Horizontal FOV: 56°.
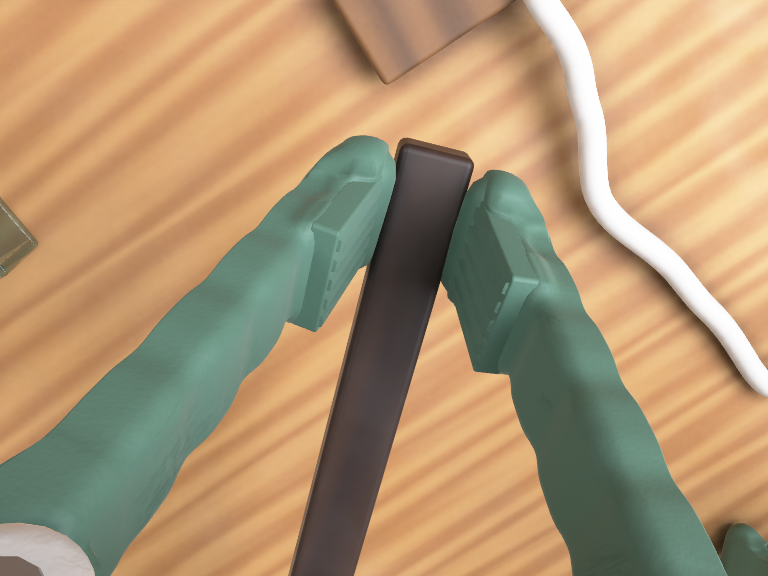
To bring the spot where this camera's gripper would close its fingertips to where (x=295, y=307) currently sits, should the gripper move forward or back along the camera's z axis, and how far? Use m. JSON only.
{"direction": "back", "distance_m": 0.031}

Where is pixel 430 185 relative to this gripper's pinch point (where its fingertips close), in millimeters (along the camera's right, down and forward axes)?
(2, -6, -9)

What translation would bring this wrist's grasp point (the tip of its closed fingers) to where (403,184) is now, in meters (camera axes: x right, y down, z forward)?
(-0.004, -0.006, -0.009)

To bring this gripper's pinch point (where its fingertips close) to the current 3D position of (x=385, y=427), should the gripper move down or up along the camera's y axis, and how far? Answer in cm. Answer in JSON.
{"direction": "down", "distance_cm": 5.5}

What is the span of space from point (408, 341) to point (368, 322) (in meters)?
0.011

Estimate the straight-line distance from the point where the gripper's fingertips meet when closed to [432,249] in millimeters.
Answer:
10

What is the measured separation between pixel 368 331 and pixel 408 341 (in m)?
0.010

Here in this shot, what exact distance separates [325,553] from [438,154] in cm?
11.7

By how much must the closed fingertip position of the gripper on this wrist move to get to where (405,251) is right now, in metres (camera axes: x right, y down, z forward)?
(-0.004, 0.009, -0.003)

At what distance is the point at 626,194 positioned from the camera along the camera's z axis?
0.285m

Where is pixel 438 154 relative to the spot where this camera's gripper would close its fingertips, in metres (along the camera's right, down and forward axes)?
(0.004, -0.013, -0.011)

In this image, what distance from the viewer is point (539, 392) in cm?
13.0

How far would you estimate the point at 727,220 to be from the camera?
0.294 meters

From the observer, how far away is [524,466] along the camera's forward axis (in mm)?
329

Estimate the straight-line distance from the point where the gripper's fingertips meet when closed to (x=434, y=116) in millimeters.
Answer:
101

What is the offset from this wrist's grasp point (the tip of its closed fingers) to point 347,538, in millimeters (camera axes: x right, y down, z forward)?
(-19, 89, 26)

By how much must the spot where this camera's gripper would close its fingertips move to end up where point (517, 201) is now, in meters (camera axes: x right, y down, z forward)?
(0.021, -0.001, -0.017)

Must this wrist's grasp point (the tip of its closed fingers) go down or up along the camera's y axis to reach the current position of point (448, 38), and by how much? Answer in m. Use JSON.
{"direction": "up", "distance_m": 0.067}

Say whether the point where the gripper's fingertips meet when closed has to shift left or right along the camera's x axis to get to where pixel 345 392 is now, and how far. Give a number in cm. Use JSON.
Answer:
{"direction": "left", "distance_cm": 1.9}

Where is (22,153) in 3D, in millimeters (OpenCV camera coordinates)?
(-128, -48, 254)
